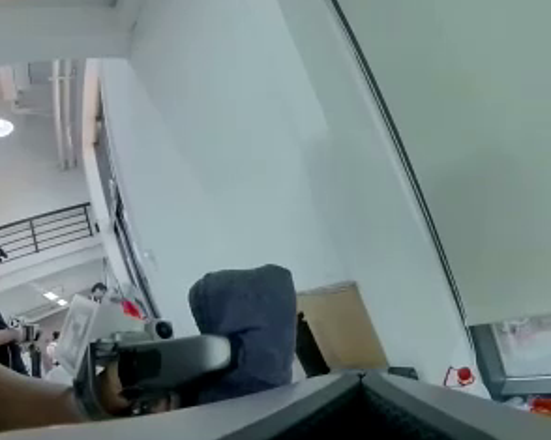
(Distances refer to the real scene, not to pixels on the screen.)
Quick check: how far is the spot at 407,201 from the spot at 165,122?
~1196 mm
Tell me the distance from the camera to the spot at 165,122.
~1371 mm
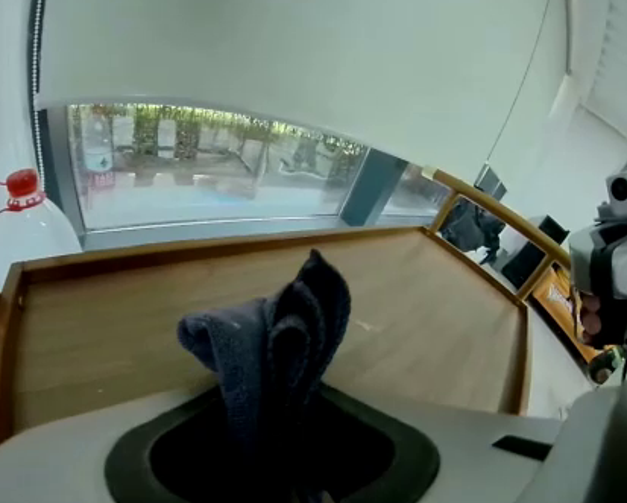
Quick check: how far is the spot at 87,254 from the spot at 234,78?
~325 mm
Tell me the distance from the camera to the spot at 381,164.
~793 mm
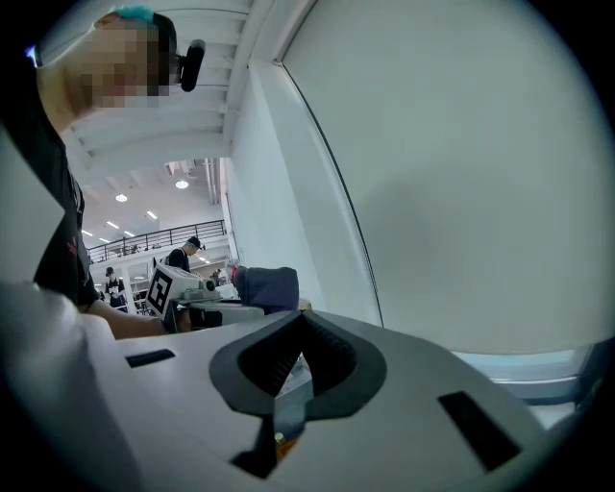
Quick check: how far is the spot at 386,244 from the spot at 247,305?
~454 mm
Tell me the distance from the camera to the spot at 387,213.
~428 mm
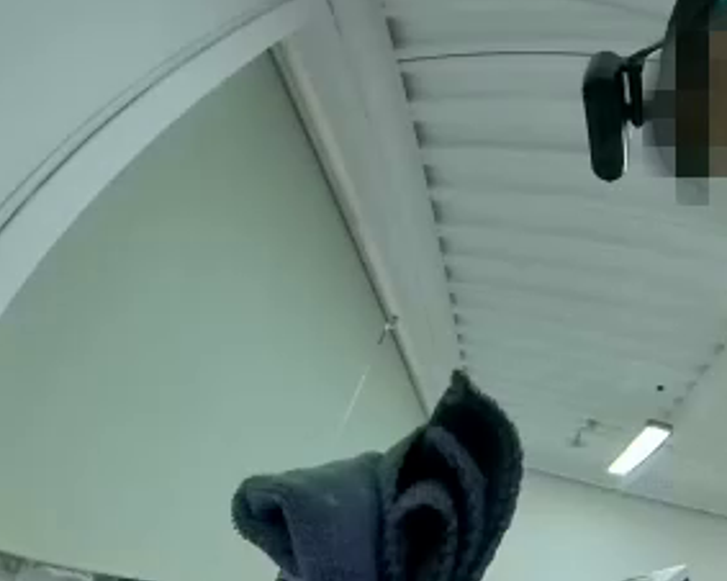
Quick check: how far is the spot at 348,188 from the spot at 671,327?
~2117 mm
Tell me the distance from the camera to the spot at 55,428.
~846 mm
